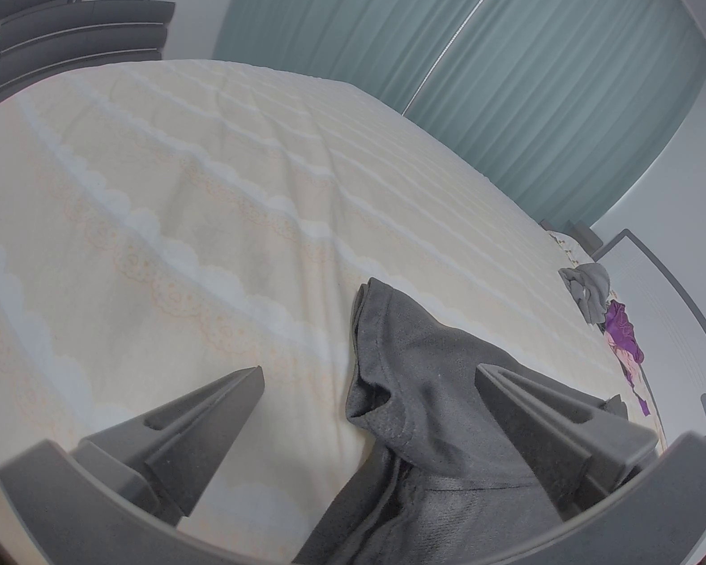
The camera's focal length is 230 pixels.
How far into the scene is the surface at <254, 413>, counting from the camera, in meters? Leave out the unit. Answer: 0.086
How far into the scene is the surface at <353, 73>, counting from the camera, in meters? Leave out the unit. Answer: 1.115
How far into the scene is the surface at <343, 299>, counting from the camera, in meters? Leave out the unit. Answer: 0.141
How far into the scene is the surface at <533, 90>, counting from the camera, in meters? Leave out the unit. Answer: 0.850
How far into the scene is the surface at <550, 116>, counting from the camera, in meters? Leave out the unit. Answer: 0.906
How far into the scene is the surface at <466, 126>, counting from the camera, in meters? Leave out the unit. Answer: 1.148
